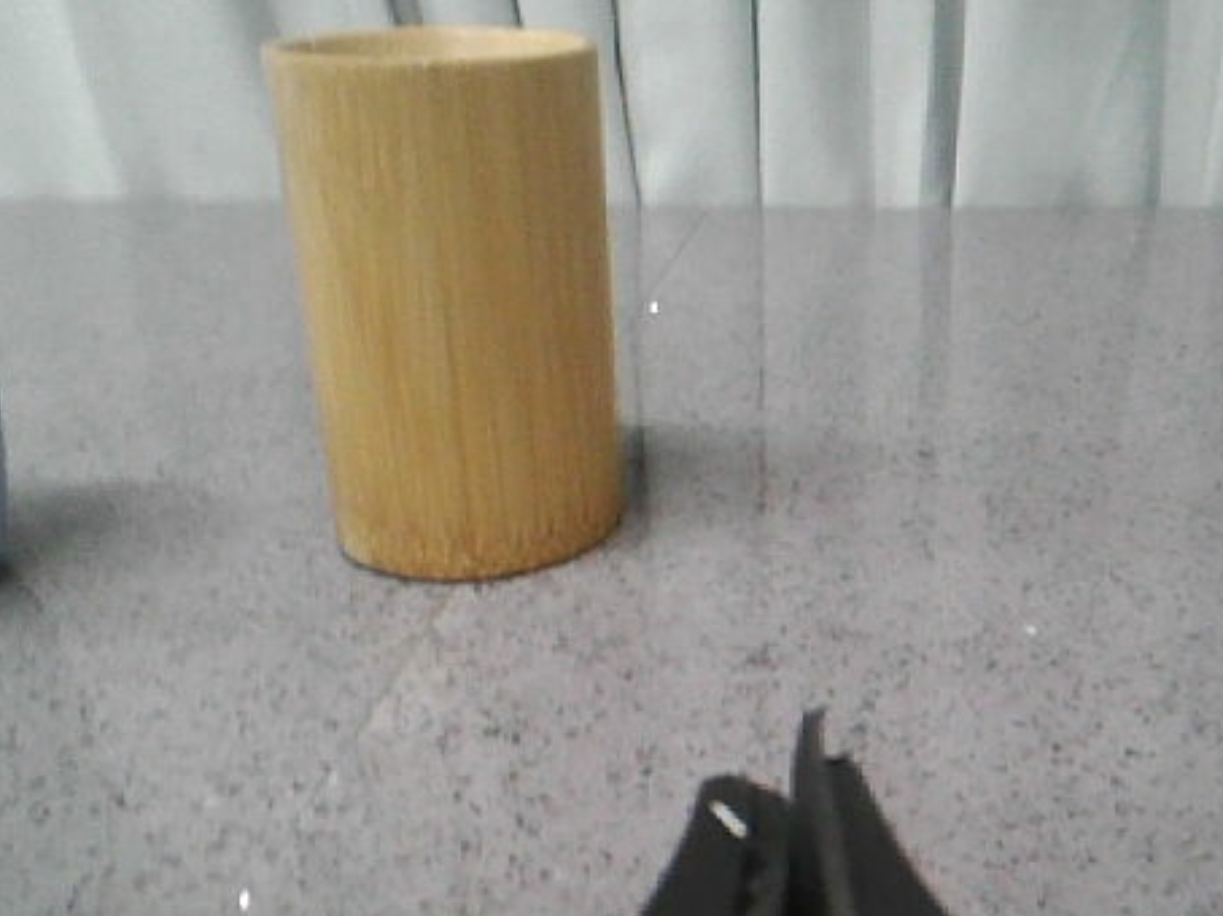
real length of the tan bamboo holder: 6 inches
the tan bamboo holder real width: 3 inches
